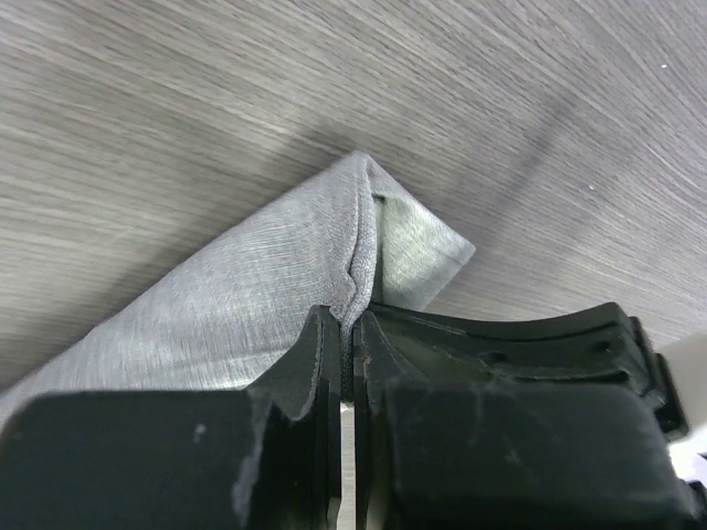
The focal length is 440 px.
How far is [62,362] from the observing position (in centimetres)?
16.2

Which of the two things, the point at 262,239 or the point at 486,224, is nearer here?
the point at 262,239

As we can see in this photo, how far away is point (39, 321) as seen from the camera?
0.160 metres

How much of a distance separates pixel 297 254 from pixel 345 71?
0.069 meters

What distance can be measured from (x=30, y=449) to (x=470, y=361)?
13.7 cm

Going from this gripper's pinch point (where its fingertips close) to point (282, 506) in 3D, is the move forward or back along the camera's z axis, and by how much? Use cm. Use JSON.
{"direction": "back", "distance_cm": 10.1}

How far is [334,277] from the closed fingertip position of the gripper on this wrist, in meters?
0.015

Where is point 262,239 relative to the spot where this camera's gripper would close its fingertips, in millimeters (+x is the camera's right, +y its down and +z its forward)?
(-31, -29, 13)

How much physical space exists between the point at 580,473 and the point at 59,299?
17.9cm

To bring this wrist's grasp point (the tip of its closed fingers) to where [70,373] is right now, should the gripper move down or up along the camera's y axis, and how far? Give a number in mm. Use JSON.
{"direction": "down", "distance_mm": 21}

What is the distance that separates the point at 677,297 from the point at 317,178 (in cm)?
32.0

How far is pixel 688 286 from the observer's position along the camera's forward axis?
0.333 metres

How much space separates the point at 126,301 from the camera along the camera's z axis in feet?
0.555

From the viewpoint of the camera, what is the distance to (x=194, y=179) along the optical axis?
0.155 metres

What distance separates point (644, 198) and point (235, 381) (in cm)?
25.3

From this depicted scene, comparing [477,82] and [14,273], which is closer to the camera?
[14,273]

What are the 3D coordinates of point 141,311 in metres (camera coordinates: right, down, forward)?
(-0.079, 0.017, 0.161)

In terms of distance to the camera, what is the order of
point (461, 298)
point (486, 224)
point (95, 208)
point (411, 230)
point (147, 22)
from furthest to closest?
point (461, 298) > point (486, 224) > point (411, 230) > point (95, 208) > point (147, 22)

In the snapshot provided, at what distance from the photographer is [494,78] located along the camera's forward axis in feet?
0.590

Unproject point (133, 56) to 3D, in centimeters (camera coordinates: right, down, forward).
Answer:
(-6.7, -6.4, 13.0)

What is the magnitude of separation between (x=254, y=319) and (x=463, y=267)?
4.69 inches

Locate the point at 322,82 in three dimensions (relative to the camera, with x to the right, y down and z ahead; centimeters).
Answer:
(-1.2, -6.6, 15.5)

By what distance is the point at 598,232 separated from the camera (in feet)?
0.843

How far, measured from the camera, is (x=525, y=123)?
19.7 centimetres

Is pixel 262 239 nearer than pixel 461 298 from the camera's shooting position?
Yes

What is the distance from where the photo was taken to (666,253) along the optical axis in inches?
11.68

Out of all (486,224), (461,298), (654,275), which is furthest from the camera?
(654,275)
